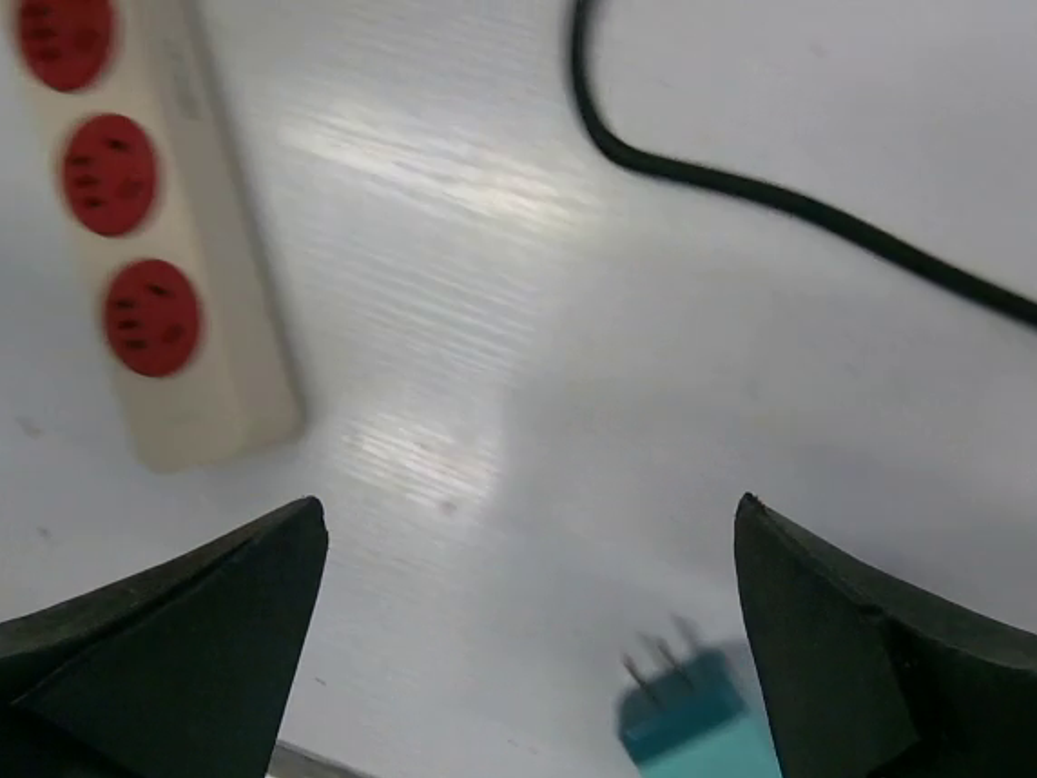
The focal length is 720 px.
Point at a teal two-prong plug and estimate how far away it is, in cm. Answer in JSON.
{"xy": [704, 753], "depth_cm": 21.7}
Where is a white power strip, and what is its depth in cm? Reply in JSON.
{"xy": [115, 71], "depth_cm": 21.3}
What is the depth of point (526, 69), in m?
0.23
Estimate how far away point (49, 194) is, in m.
0.26
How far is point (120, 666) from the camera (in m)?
0.08
